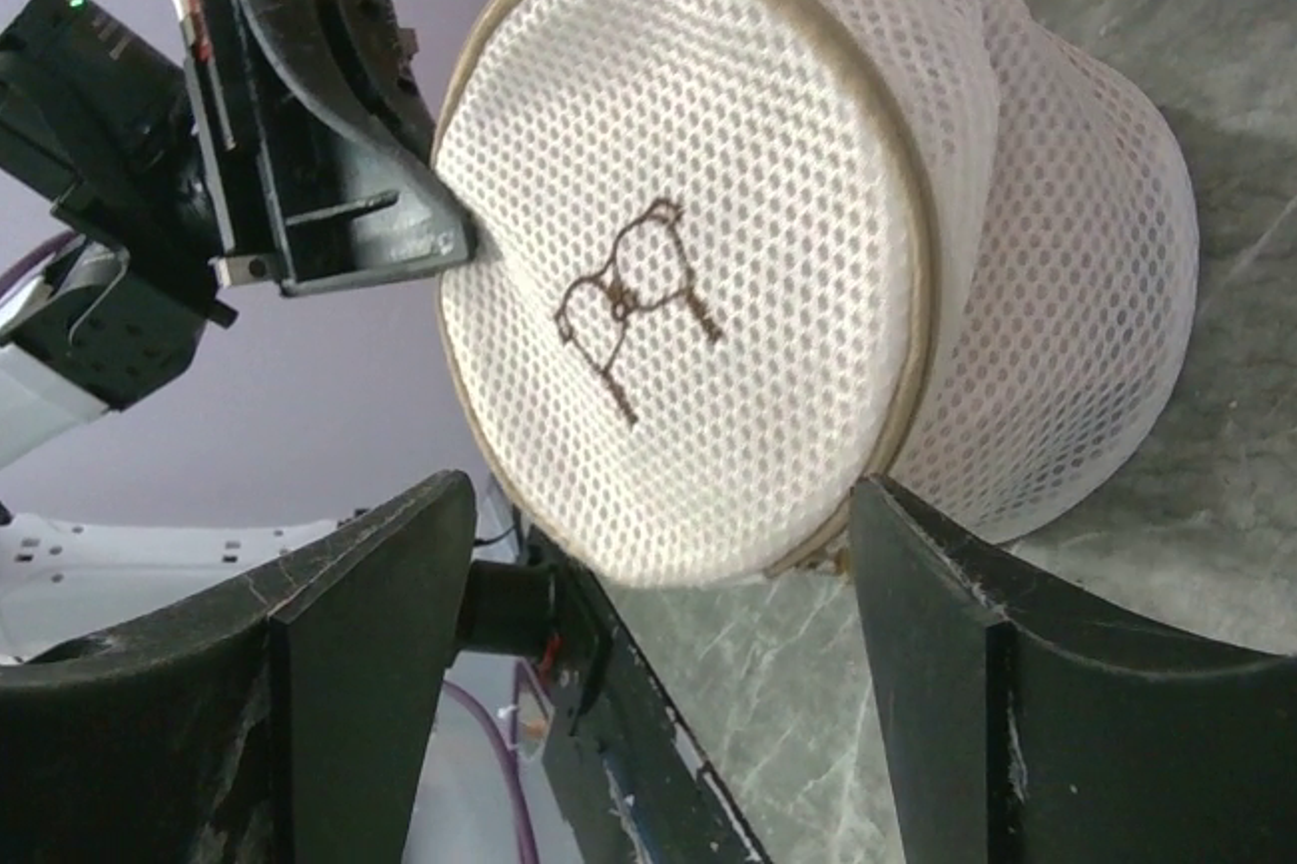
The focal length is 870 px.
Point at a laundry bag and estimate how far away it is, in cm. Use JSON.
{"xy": [829, 196], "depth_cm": 16.8}
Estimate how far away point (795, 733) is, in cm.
34.7
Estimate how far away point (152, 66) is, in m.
0.321
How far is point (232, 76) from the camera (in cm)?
27.5
